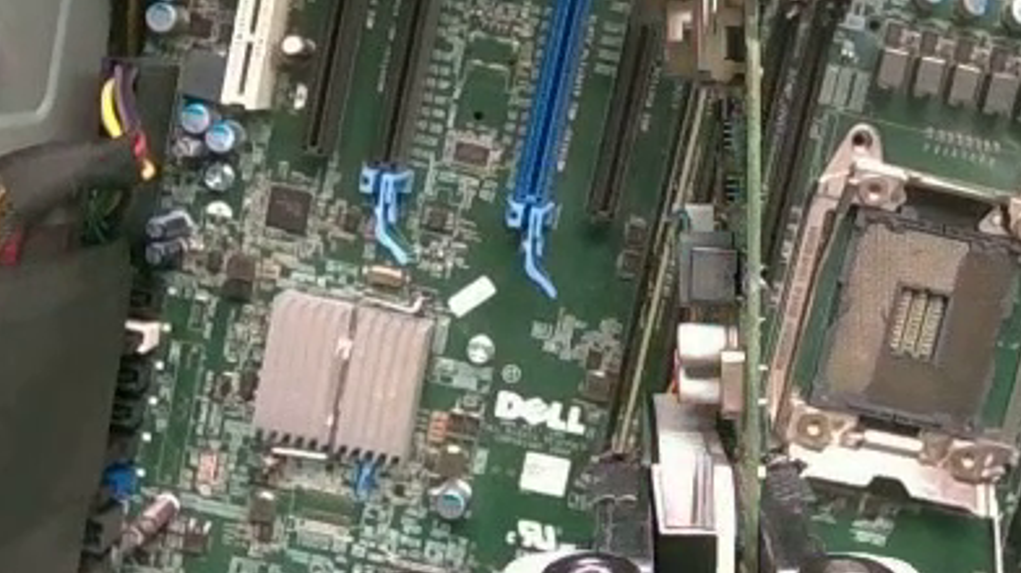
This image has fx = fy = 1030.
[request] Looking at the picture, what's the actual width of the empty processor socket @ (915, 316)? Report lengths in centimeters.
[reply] Approximately 4.8 centimeters.
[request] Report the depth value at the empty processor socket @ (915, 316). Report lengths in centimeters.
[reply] Approximately 29.5 centimeters.
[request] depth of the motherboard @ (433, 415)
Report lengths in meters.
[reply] I'd estimate 0.297 meters.
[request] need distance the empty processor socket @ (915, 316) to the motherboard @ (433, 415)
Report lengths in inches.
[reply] I'd say 5.6 inches.
